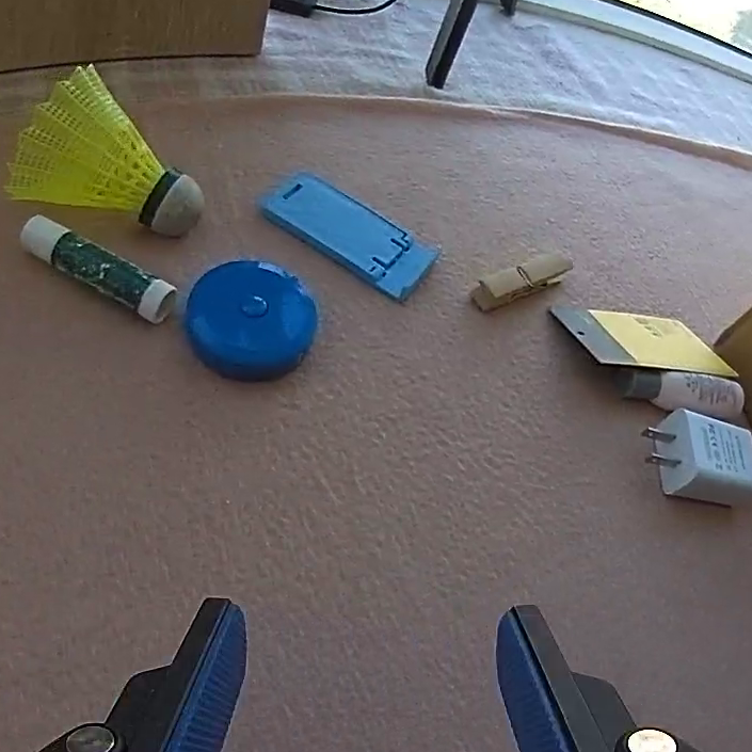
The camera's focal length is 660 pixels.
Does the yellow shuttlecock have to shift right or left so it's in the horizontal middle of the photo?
Right.
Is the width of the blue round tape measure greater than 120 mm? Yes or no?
No.
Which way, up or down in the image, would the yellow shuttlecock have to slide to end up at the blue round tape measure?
Down.
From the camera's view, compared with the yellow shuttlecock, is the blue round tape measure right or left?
Right.
